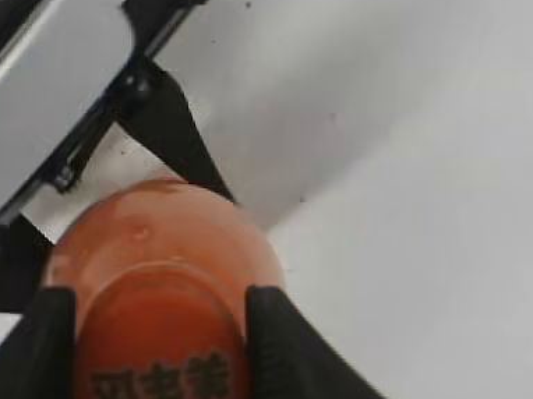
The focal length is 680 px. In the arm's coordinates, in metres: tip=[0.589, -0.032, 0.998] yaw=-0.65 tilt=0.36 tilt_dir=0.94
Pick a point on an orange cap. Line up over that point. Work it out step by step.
Orange cap: at (159, 377)
Spot straight below the gripper: (162, 342)
Error right in the picture: about 0.000 m
Error up in the picture: about 0.000 m
Picture right, in the arm's axes = (cos(yaw), sin(yaw)) = (cos(-0.65), sin(-0.65)) = (0.796, -0.605)
Picture up, in the arm's axes = (-sin(yaw), cos(yaw)) = (0.605, 0.796)
Move = error right * picture right + error up * picture up = 0.000 * (0.796, -0.605) + 0.000 * (0.605, 0.796) = (0.000, 0.000) m
New position = tip + move = (0.589, -0.032) + (0.000, 0.000) = (0.589, -0.032) m
Distance to move = sqrt(0.000^2 + 0.000^2) = 0.000 m
Lined up before moving (within 0.02 m)? 0.000 < 0.02, so yes
